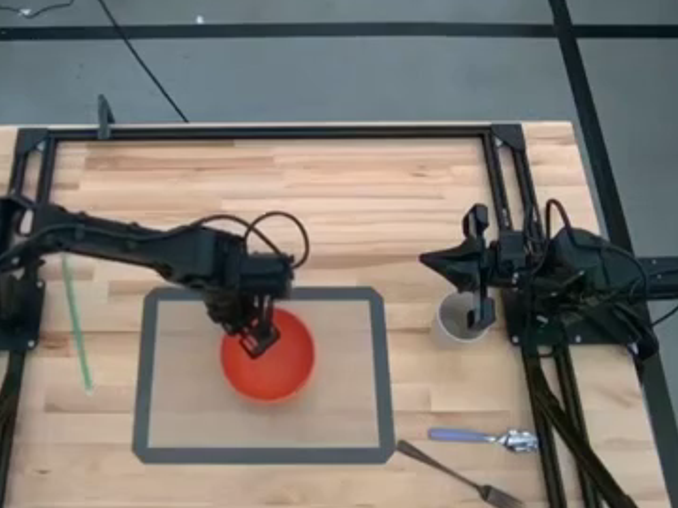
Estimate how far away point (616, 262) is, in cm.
86.3
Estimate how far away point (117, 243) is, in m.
0.705
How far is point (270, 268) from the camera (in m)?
0.775
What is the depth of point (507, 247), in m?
0.797
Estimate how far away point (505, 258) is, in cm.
79.3
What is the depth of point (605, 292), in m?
0.848
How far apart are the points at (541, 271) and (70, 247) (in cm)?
63.3
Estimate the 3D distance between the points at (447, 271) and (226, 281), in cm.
32.4
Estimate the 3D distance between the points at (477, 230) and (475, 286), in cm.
9.2
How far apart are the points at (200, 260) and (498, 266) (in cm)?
41.8
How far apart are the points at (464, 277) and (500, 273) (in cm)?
5.1
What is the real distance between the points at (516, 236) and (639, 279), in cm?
21.7
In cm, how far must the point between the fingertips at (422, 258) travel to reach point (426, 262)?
0.8
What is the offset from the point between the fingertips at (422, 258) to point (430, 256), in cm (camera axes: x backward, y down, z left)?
0.3, -0.3, -1.0
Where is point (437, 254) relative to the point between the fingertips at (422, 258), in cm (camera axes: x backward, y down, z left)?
0.5, -0.6, -2.0
